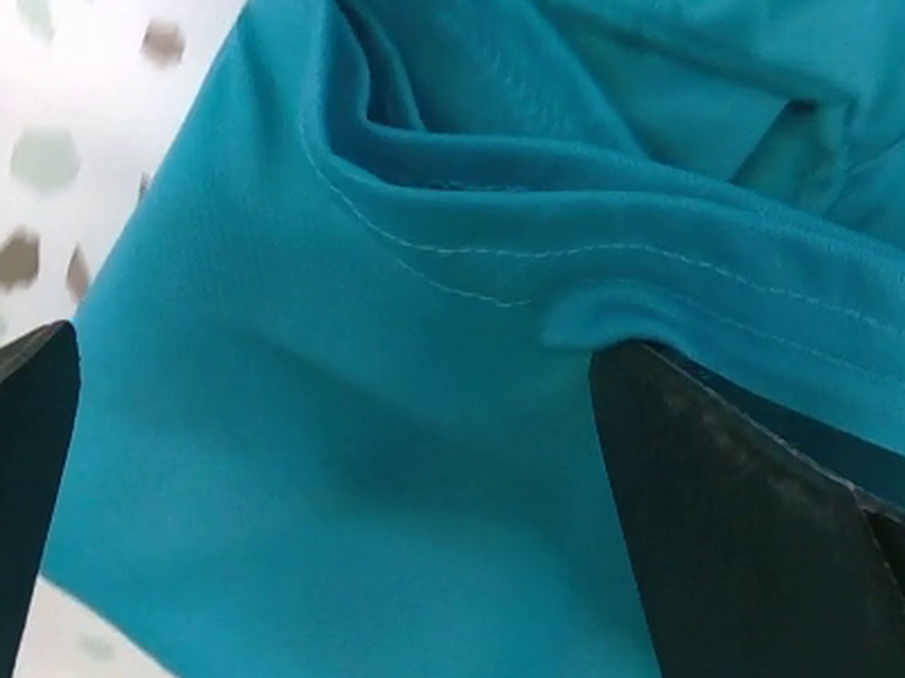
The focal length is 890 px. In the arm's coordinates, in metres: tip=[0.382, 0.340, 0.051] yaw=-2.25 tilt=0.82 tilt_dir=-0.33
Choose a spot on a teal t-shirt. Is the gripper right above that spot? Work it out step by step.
Teal t-shirt: at (347, 433)
Spot straight below the gripper: (356, 332)
Offset right in the image ≈ -0.004 m
Offset up in the image ≈ -0.021 m
Image right, in the arm's axes = (cos(yaw), sin(yaw)) = (cos(-2.25), sin(-2.25)) = (-0.628, -0.778)
Image up, in the arm's axes = (-sin(yaw), cos(yaw)) = (0.778, -0.628)
Move = offset right × image right + offset up × image up = -0.004 × (-0.628, -0.778) + (-0.021) × (0.778, -0.628) = (-0.014, 0.016) m
Target = tip + move = (0.382, 0.340) + (-0.014, 0.016) = (0.368, 0.356) m
Distance to move = √((-0.014)² + 0.016²) = 0.021 m
Lined up (within 0.02 m)? 0.021 ≥ 0.02, so no
